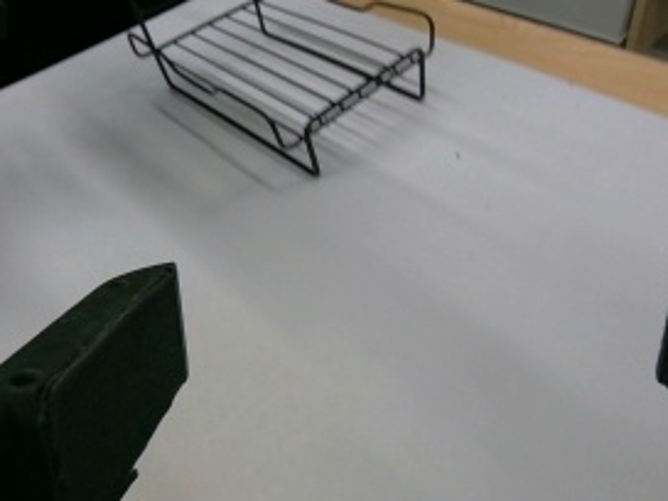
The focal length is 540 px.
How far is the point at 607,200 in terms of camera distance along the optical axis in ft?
0.98

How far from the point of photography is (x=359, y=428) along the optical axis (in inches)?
9.37

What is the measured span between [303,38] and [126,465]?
1.539 ft

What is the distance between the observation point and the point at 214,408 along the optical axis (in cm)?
25.7

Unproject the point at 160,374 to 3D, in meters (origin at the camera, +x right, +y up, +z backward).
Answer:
(-0.027, -0.019, -0.085)

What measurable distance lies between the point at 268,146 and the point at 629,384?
0.894 ft

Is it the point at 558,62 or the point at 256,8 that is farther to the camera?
the point at 256,8

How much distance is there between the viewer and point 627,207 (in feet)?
0.96

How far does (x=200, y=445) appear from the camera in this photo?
24.6 centimetres

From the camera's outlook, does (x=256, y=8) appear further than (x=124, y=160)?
Yes

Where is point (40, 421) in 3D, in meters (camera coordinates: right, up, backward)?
(-0.032, -0.018, -0.060)

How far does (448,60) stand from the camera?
0.42 m

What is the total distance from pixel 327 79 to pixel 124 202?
0.18 meters

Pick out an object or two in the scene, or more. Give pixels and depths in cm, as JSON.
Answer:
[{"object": "rack", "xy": [283, 74], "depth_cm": 45.0}]

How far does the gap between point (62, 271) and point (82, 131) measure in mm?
154

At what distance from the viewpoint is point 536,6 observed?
4.762ft

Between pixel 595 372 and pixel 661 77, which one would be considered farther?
pixel 661 77

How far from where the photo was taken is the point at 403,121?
38.1 cm
